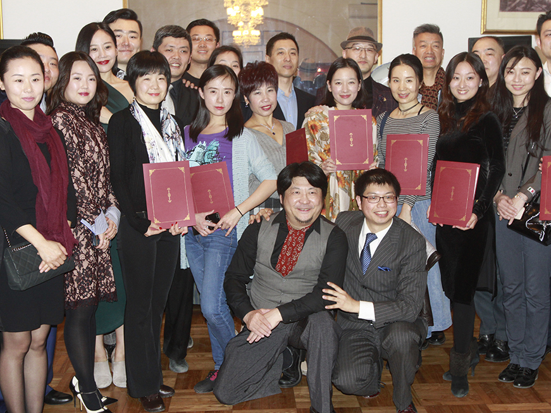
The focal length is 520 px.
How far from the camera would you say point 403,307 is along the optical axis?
261 centimetres

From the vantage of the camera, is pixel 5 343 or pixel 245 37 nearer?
pixel 5 343

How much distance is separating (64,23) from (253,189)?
3572 mm

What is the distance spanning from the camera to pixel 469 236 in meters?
2.79

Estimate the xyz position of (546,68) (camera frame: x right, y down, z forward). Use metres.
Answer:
(1.95, -0.99, 3.69)

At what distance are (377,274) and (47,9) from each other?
4550mm

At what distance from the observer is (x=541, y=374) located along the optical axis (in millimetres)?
3022

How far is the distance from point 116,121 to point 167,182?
0.39 m

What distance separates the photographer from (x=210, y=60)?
145 inches

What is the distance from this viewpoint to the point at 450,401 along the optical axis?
2.74 m

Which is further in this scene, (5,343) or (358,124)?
(358,124)

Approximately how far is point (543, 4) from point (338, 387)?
485 centimetres

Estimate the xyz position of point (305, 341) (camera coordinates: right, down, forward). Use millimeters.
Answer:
(155, 689, 2644)

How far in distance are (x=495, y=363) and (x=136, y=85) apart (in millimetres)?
2637

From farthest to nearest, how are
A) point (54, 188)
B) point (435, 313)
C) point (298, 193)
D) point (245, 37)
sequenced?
point (245, 37) > point (435, 313) > point (298, 193) > point (54, 188)

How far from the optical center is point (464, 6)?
551 cm

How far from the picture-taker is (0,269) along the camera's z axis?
7.34ft

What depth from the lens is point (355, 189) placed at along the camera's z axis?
2.79 metres

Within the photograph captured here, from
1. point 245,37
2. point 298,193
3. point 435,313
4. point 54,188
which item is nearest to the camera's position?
point 54,188

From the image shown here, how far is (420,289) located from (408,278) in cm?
9

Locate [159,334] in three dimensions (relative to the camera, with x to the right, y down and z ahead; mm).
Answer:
(-619, 683, 2782)

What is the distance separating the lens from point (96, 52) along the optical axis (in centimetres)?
318
